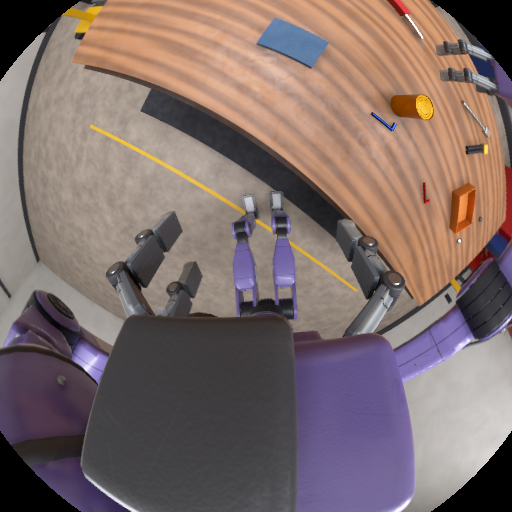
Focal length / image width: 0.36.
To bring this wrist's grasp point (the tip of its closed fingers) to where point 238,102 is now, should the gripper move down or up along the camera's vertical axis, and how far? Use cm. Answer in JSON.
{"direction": "up", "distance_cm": 31.7}

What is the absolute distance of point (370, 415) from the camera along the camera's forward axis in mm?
23

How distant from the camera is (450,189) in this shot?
359 millimetres

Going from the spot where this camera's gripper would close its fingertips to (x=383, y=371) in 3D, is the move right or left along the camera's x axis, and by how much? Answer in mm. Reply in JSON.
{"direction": "right", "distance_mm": 25}

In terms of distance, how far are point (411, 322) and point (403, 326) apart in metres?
0.161

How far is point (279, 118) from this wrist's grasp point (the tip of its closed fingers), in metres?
0.339

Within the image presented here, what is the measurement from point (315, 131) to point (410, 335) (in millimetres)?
3360

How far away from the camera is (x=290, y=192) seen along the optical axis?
4.194ft

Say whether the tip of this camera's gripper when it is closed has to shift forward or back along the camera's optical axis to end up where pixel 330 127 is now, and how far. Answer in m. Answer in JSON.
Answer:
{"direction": "forward", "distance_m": 0.177}

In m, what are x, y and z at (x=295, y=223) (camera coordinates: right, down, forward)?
(0.315, -0.259, 1.451)

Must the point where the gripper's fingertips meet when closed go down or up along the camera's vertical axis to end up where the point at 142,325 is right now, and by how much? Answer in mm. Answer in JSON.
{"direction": "down", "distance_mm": 27}

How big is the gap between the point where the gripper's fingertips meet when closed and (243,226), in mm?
779

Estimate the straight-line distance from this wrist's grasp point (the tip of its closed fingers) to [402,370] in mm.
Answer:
308

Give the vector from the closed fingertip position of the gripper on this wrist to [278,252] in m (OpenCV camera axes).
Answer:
(0.099, -0.001, 0.695)

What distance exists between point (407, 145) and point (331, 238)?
48.79 inches

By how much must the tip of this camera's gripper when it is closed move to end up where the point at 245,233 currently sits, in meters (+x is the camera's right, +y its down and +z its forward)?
(-0.056, -0.096, 0.767)

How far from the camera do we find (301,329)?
252.7 cm

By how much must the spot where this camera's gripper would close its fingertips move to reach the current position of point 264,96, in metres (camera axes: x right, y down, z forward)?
(0.014, -0.326, 0.144)

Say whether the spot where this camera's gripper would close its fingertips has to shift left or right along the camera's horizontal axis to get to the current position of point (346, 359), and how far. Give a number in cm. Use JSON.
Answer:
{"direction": "right", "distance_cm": 1.7}

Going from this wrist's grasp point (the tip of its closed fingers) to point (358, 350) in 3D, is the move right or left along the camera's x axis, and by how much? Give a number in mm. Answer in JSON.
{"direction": "right", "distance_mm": 21}
